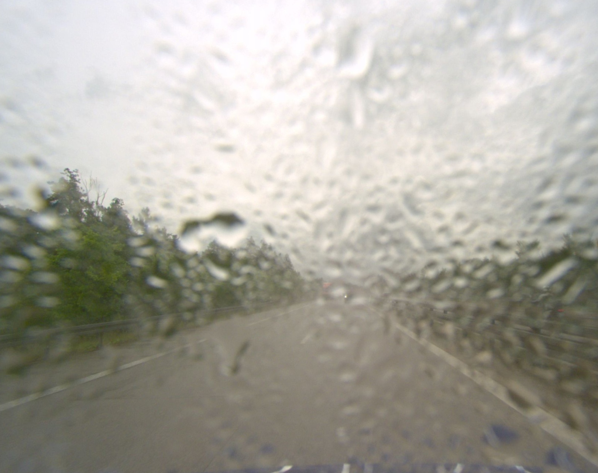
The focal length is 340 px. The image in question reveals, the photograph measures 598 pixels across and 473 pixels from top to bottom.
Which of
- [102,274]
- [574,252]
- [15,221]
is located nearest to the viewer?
[102,274]

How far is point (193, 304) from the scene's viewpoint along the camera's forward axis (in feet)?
78.4

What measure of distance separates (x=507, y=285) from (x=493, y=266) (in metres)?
4.07

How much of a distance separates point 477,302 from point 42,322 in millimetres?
38464

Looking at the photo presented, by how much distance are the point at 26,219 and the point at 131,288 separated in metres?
48.6

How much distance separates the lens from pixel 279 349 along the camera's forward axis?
381 inches

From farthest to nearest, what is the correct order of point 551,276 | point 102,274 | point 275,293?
1. point 275,293
2. point 551,276
3. point 102,274

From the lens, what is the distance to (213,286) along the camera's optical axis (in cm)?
2909

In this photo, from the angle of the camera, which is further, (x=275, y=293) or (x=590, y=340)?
(x=275, y=293)

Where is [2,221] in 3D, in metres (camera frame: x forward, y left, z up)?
(57.18, 42.50, 1.22)

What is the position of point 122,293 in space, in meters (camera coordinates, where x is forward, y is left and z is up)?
(18.93, 9.08, -3.15)

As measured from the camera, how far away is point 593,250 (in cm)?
2286

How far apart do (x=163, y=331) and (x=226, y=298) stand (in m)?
15.6

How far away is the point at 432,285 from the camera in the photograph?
70.0 metres

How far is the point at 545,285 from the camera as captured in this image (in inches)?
1138

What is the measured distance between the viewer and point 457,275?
5419cm

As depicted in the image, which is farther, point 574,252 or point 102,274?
point 574,252

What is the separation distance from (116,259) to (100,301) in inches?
122

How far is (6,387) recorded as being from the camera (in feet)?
23.6

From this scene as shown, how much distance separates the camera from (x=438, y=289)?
6411cm

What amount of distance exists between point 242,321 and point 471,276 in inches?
1564

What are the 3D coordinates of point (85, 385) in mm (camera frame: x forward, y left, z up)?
(6904, 4167, -2981)

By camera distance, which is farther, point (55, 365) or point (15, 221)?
point (15, 221)
